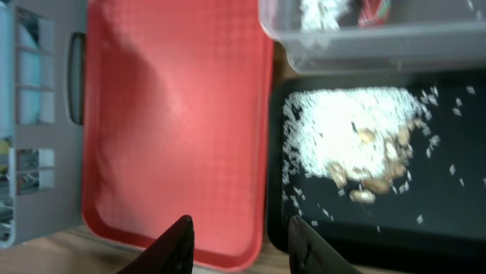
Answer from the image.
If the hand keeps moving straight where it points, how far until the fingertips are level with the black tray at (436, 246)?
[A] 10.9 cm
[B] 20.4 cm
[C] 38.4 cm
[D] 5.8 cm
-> A
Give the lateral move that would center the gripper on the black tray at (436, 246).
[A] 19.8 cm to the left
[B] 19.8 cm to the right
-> B
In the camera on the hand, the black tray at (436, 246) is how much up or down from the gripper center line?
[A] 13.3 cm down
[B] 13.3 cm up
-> A
